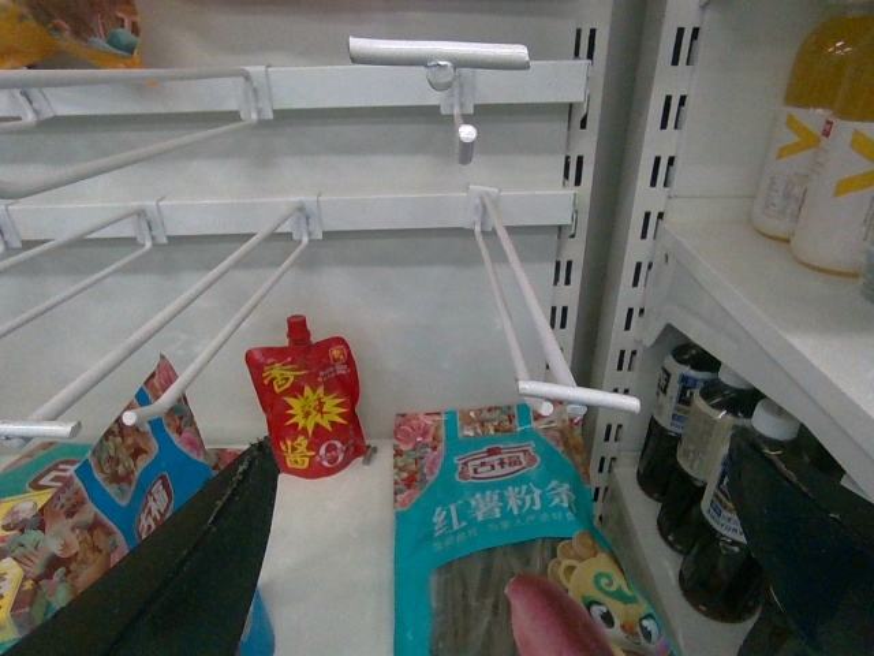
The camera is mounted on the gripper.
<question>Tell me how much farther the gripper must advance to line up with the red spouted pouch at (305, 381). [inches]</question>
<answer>It's 14.0 inches.</answer>
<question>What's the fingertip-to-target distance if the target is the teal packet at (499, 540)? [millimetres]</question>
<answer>About 362 millimetres.</answer>
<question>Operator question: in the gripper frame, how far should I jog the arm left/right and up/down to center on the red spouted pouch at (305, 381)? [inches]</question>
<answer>Shift 5.6 inches to the left and 9.0 inches down.</answer>
